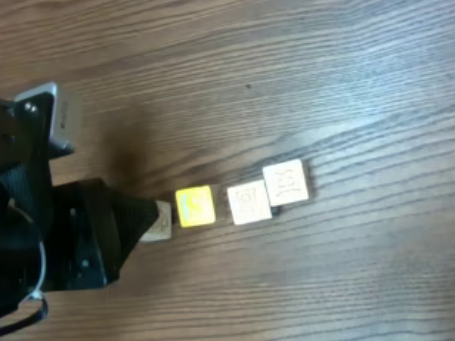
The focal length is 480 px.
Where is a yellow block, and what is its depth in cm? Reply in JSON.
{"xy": [195, 197], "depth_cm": 38.0}
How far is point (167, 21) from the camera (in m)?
0.402
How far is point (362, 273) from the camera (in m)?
0.377
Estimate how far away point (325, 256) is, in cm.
38.4
